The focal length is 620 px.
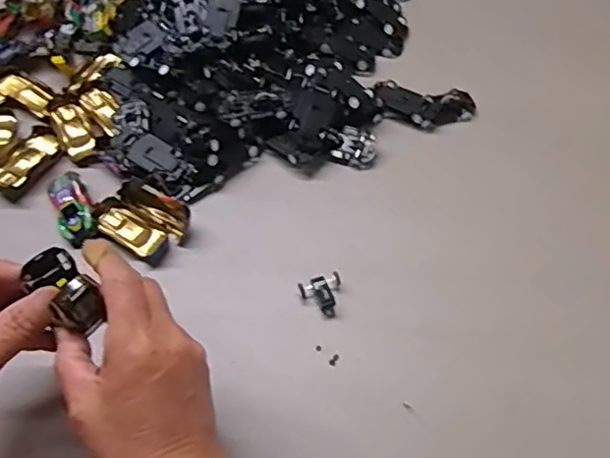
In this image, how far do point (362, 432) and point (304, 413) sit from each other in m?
0.041

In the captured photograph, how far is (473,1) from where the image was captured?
0.654m

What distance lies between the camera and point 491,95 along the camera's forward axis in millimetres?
581

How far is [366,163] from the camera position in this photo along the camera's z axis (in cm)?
53.4

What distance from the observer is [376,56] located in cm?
60.5

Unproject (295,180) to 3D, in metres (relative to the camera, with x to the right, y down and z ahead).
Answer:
(-0.008, -0.041, 0.532)

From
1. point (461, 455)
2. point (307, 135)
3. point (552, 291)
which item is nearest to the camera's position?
point (461, 455)

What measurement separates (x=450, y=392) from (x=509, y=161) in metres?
0.214

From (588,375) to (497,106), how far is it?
0.259 m

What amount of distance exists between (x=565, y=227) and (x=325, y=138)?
0.210 m

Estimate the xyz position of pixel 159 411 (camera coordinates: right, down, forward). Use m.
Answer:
(-0.074, 0.093, 0.321)

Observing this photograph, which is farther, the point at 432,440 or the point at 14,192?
the point at 14,192

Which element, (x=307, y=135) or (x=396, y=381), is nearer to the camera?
(x=396, y=381)

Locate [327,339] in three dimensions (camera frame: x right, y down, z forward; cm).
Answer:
(1.6, 7.9, 44.7)

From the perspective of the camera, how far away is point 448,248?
0.486 m

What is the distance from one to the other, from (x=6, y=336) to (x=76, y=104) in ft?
0.888

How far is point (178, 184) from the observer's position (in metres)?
0.515

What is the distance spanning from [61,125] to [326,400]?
33.5 centimetres

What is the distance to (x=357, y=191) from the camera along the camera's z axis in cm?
52.1

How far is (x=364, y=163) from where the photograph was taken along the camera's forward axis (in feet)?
1.748

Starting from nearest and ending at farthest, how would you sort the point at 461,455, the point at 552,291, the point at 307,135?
1. the point at 461,455
2. the point at 552,291
3. the point at 307,135

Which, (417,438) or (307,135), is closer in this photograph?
(417,438)

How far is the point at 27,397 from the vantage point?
433mm
